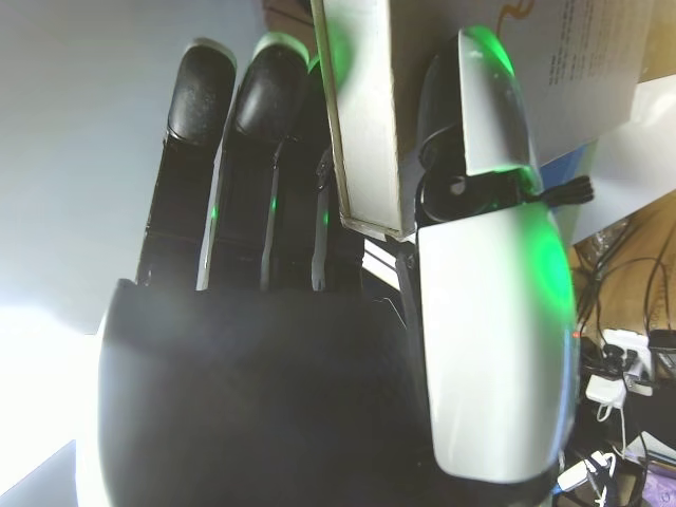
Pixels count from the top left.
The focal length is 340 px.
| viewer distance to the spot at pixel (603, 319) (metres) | 0.70 |
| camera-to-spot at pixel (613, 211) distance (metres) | 0.44 |
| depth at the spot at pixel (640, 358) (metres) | 0.63 |
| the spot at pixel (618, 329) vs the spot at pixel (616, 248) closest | spot at pixel (618, 329) |
